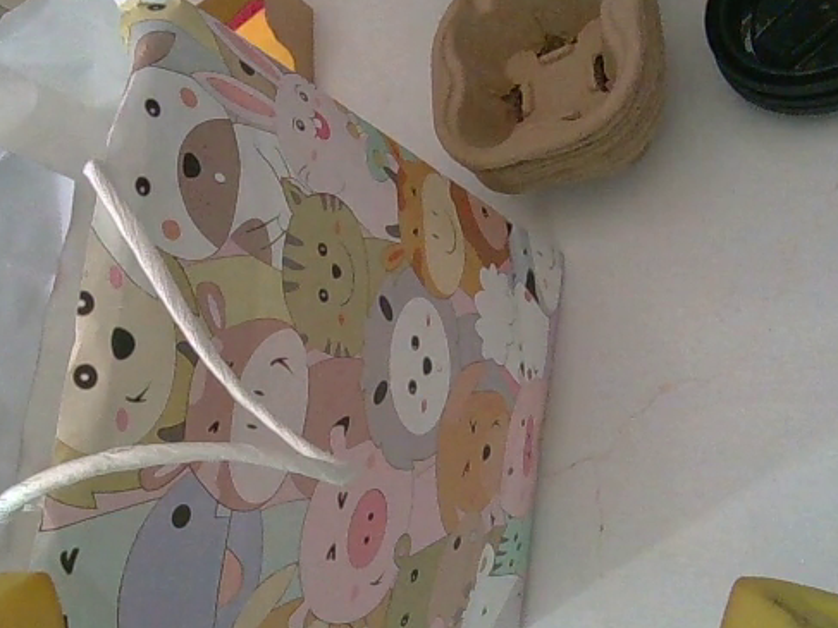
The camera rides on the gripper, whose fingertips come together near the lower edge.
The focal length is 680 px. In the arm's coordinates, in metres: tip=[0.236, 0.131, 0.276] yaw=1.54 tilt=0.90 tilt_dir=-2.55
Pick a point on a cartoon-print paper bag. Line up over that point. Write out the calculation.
Cartoon-print paper bag: at (351, 453)
Spot straight below the gripper: (735, 548)
Offset right in the picture ≈ -0.069 m
Offset up in the picture ≈ 0.031 m
Picture right, in the arm's axes = (cos(yaw), sin(yaw)) = (cos(1.54), sin(1.54)) = (0.031, 1.000)
Picture up, in the arm's axes = (-sin(yaw), cos(yaw)) = (-1.000, 0.031)
Move = offset right * picture right + offset up * picture up = -0.069 * (0.031, 1.000) + 0.031 * (-1.000, 0.031) = (-0.033, -0.068) m
Target = tip + move = (0.236, 0.131) + (-0.033, -0.068) = (0.203, 0.063) m
Length of the move = sqrt((-0.033)^2 + (-0.068)^2) = 0.076 m
Lined up already (within 0.02 m)? 0.076 >= 0.02, so no
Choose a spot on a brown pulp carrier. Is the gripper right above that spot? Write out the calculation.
Brown pulp carrier: at (549, 61)
Spot straight below the gripper: (735, 548)
Offset right in the picture ≈ -0.056 m
Offset up in the picture ≈ 0.244 m
Picture right, in the arm's axes = (cos(yaw), sin(yaw)) = (cos(1.54), sin(1.54)) = (0.031, 1.000)
Picture up, in the arm's axes = (-sin(yaw), cos(yaw)) = (-1.000, 0.031)
Move = offset right * picture right + offset up * picture up = -0.056 * (0.031, 1.000) + 0.244 * (-1.000, 0.031) = (-0.246, -0.048) m
Target = tip + move = (0.236, 0.131) + (-0.246, -0.048) = (-0.010, 0.083) m
Length of the move = sqrt((-0.246)^2 + (-0.048)^2) = 0.251 m
Lined up (within 0.02 m)? 0.251 >= 0.02, so no
